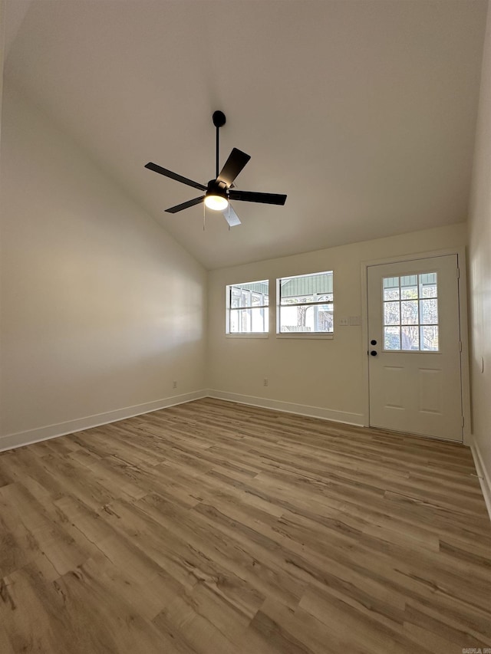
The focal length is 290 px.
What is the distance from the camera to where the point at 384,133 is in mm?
2582

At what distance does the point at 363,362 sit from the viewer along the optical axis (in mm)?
3766

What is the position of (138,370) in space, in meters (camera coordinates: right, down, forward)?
(-1.62, 0.66, 4.31)

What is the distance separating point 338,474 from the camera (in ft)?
8.11

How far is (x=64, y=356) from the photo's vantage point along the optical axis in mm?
3471

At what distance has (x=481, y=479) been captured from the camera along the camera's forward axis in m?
2.32

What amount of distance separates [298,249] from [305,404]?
2.34 metres

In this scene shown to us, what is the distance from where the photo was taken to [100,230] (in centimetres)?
386

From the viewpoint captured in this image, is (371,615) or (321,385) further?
(321,385)

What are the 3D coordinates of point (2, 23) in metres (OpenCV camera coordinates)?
(-0.61, -0.76, 0.71)

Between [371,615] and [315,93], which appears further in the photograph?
[315,93]

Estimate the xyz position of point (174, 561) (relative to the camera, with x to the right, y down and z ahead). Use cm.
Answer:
(-38, 127, 154)

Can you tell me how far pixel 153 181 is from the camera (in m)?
3.81

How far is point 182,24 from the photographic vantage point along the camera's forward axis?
7.43 ft

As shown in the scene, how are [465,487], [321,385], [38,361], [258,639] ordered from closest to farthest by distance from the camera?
[258,639], [465,487], [38,361], [321,385]

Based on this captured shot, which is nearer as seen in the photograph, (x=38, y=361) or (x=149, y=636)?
(x=149, y=636)

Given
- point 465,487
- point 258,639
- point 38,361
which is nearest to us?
point 258,639

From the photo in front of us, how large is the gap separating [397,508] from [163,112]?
4100mm

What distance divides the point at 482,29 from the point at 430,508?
3217mm

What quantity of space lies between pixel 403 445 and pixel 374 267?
7.16 ft

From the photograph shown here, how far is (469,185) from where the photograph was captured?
281 centimetres

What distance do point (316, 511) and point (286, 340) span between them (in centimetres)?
276

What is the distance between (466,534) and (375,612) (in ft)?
2.96
